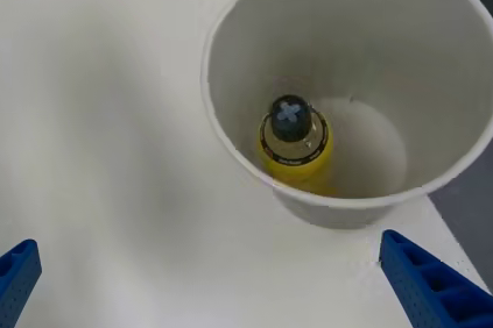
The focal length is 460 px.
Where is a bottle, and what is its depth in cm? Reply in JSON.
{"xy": [293, 142], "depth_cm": 34.8}
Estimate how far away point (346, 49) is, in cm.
46.8
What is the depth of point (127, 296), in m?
0.516
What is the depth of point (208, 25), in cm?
64.5
